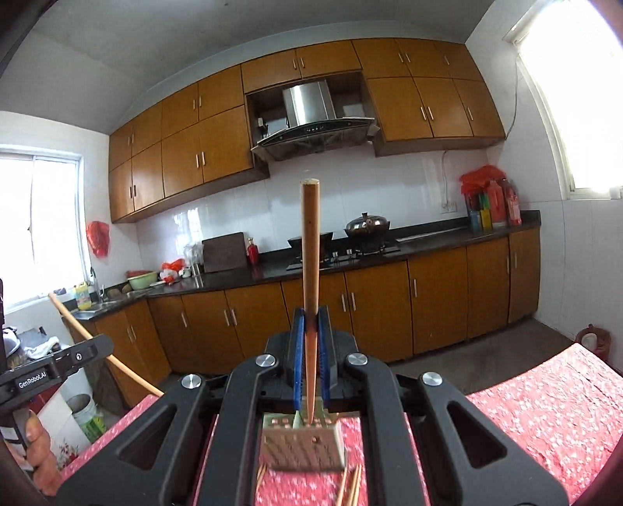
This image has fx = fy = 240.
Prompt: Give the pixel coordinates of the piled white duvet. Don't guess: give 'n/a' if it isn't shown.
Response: n/a

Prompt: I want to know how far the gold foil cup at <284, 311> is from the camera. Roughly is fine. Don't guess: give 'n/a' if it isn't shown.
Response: n/a

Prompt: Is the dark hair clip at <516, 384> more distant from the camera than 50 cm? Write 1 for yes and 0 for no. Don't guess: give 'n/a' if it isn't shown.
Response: n/a

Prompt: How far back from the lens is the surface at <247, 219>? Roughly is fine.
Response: I'd say 197 cm.

